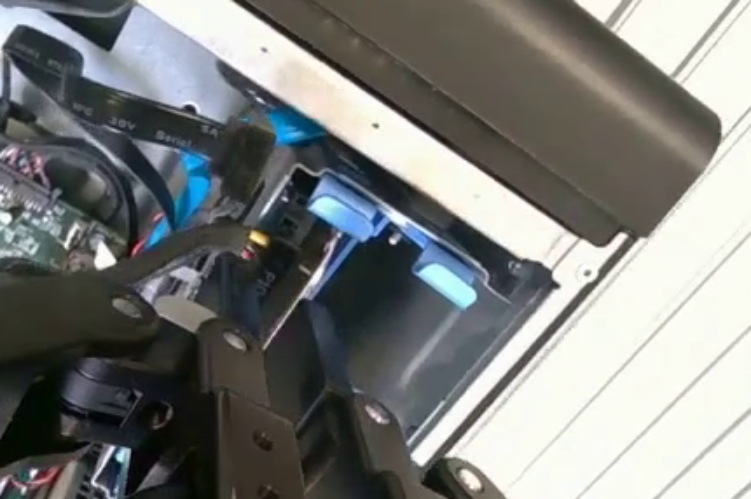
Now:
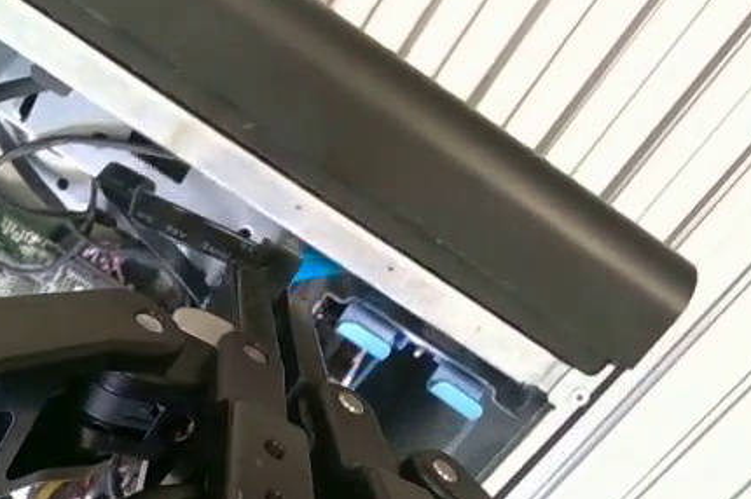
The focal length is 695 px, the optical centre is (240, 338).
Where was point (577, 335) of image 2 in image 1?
[588, 200]
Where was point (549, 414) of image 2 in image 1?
[552, 295]
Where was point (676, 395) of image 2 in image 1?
[637, 287]
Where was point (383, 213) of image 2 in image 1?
[368, 55]
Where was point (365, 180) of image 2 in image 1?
[347, 12]
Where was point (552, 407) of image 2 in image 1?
[556, 286]
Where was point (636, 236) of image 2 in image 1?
[656, 80]
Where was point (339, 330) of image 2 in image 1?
[312, 208]
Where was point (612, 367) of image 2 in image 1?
[624, 236]
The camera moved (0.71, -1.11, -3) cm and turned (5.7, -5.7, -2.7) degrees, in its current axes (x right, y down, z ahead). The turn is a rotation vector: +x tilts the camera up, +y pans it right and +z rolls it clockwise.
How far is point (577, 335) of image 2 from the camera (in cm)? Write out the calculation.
Match in image 1: (588, 200)
Lens distortion: small
With the camera's turn undone = (588, 200) rotated by (-5.7, 5.7, 2.7) degrees = (679, 284)
Parallax in x = 679 - 577 = 102 px
Pixels from centre = 679 - 240 = 439 px
Depth = (focal length · move right - pixels from centre · move ahead) / parallax = (695 · 0.71 - 439 · (-3)) / 102 = (493.45 - (-1317)) / 102 = 1810.45 / 102 = 17.7 cm
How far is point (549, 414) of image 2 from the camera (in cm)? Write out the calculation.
Match in image 1: (552, 295)
Lens distortion: small
With the camera's turn undone = (552, 295) rotated by (-5.7, 5.7, 2.7) degrees = (639, 381)
Parallax in x = 639 - 549 = 90 px
Pixels from centre = 639 - 240 = 399 px
Depth = (focal length · move right - pixels from centre · move ahead) / parallax = (695 · 0.71 - 399 · (-3)) / 90 = (493.45 - (-1197)) / 90 = 1690.45 / 90 = 18.8 cm
